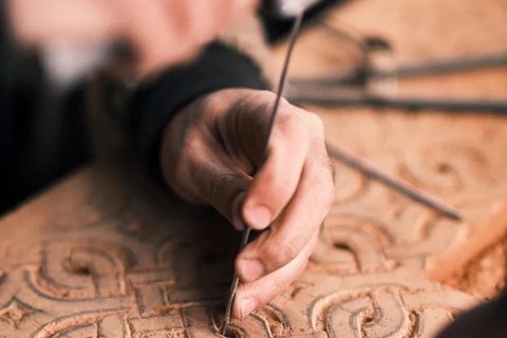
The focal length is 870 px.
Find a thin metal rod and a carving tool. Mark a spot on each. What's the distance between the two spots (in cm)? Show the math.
Thin metal rod: pixel (282, 82), depth ≈ 42.7 cm
Carving tool: pixel (392, 181), depth ≈ 60.2 cm
Difference in the image plane ≈ 9.6 cm
Depth difference = 60.2 − 42.7 = 17.5 cm
Distance = √(difference in the image plane² + depth difference²) = √(9.6² + 17.5²) = 20.0 cm
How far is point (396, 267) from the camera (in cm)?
52.6
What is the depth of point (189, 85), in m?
0.557
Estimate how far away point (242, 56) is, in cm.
60.5
